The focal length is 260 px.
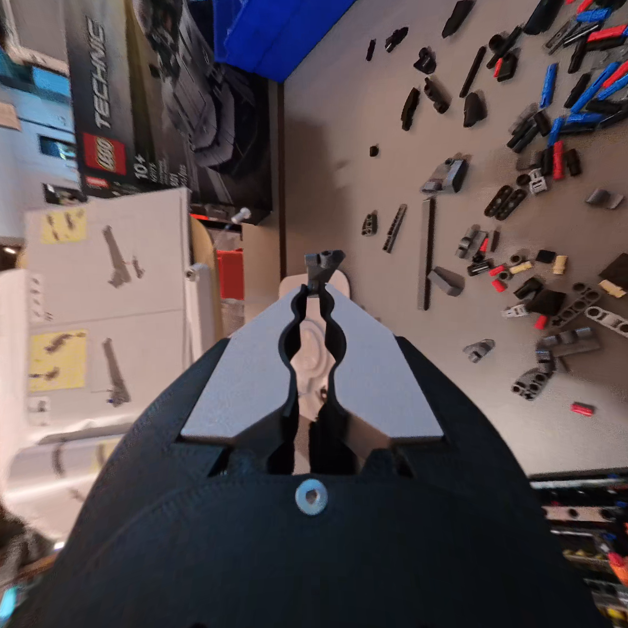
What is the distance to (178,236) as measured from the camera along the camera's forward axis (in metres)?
0.274

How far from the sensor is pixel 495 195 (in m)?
0.205

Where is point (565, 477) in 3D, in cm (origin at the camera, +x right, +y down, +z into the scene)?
(17.4, 11.3, 18.2)

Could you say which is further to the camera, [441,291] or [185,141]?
[185,141]

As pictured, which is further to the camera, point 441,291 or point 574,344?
point 441,291

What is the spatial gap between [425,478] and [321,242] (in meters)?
0.344

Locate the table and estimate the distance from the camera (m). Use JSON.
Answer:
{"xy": [340, 170], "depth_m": 0.334}

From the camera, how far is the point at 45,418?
0.274 metres

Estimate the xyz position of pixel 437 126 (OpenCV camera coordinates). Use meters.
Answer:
(0.111, -0.169, 0.237)

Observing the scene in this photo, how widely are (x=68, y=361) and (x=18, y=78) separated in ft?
26.558

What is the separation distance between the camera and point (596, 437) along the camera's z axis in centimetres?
17.0

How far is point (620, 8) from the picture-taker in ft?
0.498

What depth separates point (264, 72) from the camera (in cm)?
39.4

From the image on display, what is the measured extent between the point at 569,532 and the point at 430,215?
0.246 meters

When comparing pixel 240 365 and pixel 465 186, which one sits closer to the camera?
pixel 240 365

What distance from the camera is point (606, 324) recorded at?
15.8 cm

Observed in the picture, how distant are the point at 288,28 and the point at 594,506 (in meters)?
0.532

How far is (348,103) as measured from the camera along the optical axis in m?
0.317
